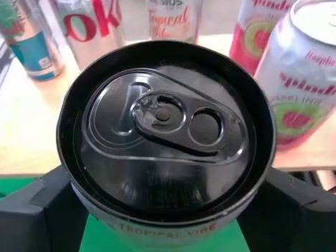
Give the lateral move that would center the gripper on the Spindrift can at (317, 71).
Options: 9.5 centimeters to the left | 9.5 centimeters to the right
9.5 centimeters to the right
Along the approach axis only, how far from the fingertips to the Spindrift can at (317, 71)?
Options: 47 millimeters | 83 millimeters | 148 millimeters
47 millimeters
